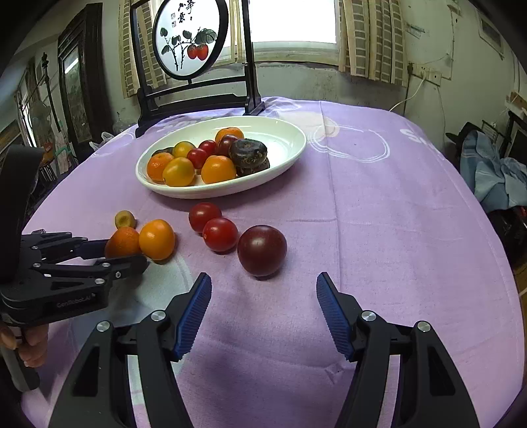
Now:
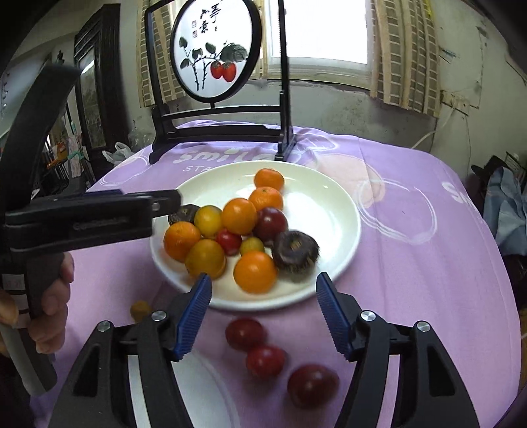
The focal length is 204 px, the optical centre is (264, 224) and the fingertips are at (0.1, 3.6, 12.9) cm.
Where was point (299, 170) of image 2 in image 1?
[260, 119]
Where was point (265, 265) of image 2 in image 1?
[225, 163]
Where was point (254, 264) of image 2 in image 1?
[216, 163]
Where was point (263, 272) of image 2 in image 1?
[223, 167]
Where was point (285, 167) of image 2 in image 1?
[248, 119]
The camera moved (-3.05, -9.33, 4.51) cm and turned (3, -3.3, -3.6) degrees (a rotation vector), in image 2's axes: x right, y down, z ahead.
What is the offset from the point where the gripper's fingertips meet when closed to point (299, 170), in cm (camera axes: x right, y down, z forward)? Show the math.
In image 1: (260, 119)
Lens distortion: too large to triangulate
Estimated depth ≈ 31.3 cm
Right of the camera ≈ 5.5 cm
Down from the camera ≈ -8.5 cm
Offset = (right, down, depth) - fingertips = (5.5, -8.5, 31.3) - (0.1, 3.6, 12.9) = (5.4, -12.1, 18.4) cm
Would closing now pinch that exact spot? no
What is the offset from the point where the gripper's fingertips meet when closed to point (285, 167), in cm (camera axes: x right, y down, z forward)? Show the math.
In image 1: (248, 119)
Lens distortion: too large to triangulate
Estimated depth ≈ 32.3 cm
Right of the camera ≈ 3.4 cm
Down from the camera ≈ -9.2 cm
Offset = (right, down, depth) - fingertips = (3.4, -9.2, 32.3) - (0.1, 3.6, 12.9) = (3.3, -12.8, 19.4) cm
Would closing now pinch that exact spot? no
